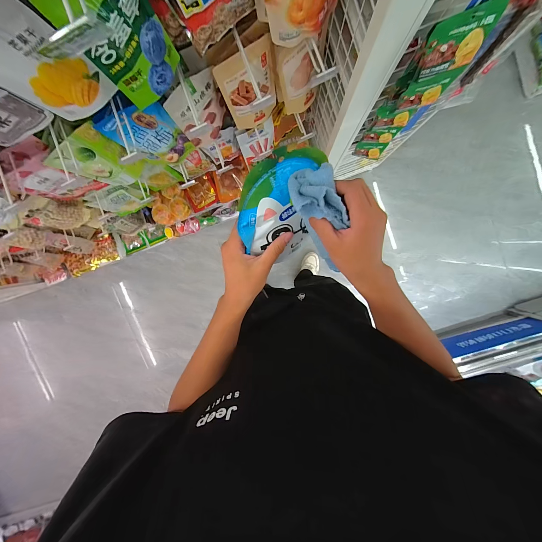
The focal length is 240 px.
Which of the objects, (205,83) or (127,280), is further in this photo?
(127,280)

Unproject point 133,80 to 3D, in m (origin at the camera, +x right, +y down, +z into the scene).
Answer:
(-0.258, -0.356, 0.451)

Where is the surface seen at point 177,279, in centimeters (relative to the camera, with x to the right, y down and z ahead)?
(-63.5, 5.9, 164.6)

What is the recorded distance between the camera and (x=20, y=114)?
0.494 meters

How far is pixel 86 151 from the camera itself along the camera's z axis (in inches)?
25.86

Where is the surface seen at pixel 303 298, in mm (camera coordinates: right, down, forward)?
(69, 58, 514)

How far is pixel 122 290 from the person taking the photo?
65.05 inches

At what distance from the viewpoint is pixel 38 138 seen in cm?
60.7

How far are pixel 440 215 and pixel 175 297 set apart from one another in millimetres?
1801

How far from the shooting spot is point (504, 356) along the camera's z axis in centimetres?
126.2

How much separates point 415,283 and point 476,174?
2.266ft

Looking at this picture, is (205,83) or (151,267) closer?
(205,83)

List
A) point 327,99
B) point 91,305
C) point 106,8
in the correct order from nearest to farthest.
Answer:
point 106,8 → point 327,99 → point 91,305

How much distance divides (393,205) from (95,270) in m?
1.934

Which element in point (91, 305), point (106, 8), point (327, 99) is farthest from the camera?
point (91, 305)

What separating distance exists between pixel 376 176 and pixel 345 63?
98.0 cm

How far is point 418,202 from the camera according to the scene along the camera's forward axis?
145.2 cm

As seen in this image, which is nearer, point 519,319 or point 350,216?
point 350,216

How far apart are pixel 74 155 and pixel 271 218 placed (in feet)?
2.175

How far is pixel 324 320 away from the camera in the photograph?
0.428m

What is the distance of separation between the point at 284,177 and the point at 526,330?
164.9 cm

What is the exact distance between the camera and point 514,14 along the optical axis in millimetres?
414

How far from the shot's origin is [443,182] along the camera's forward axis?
4.590ft
